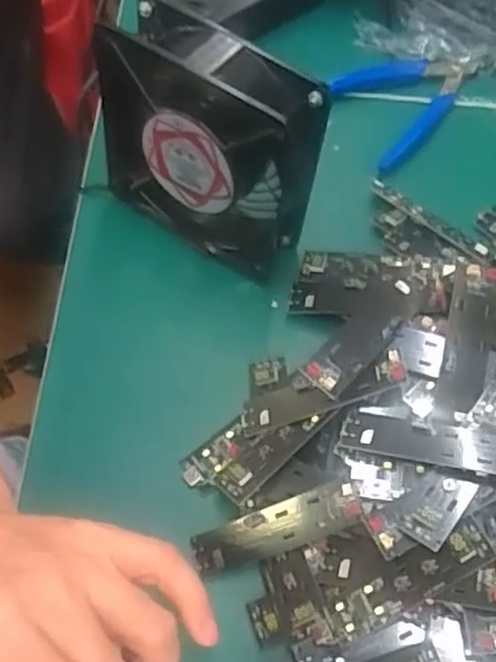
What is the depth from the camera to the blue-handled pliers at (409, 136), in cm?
49.9
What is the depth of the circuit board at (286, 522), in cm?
35.4
